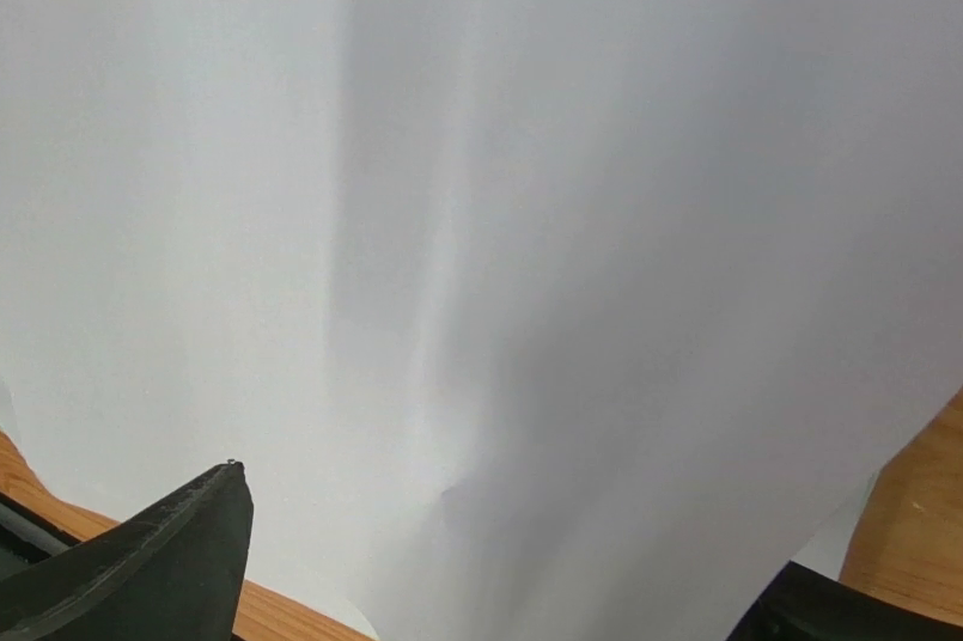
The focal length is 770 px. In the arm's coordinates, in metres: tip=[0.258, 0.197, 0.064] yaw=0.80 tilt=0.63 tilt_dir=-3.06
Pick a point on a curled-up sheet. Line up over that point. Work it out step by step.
Curled-up sheet: pixel (530, 324)
Going straight down, the gripper lands at: (519, 379)
Error right in the image ~ 0.002 m
Error up in the image ~ 0.015 m
Image right, in the arm's axes = (cos(yaw), sin(yaw)) = (cos(0.80), sin(0.80)) = (0.697, 0.717)
Image up, in the arm's axes = (-sin(yaw), cos(yaw)) = (-0.717, 0.697)
Move = error right * image right + error up * image up = 0.002 * (0.697, 0.717) + 0.015 * (-0.717, 0.697) = (-0.009, 0.012) m
Target = tip + move = (0.258, 0.197) + (-0.009, 0.012) = (0.249, 0.209) m
Length of the move = sqrt((-0.009)**2 + 0.012**2) = 0.015 m
Lined up before the move (within 0.02 m)? 0.015 < 0.02, so yes
